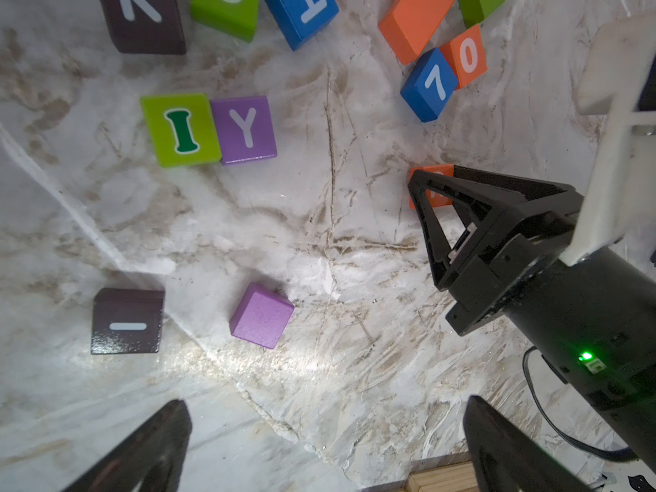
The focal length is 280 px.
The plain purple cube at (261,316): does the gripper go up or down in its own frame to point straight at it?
down
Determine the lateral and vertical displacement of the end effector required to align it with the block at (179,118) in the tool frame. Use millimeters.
left: 68 / up: 83
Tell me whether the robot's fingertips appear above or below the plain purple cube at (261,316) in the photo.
below
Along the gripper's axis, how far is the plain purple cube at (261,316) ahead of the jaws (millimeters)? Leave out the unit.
74
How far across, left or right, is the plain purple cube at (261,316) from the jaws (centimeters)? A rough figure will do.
left: 4
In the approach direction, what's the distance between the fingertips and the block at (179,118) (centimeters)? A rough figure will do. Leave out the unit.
8
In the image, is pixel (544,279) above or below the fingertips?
above
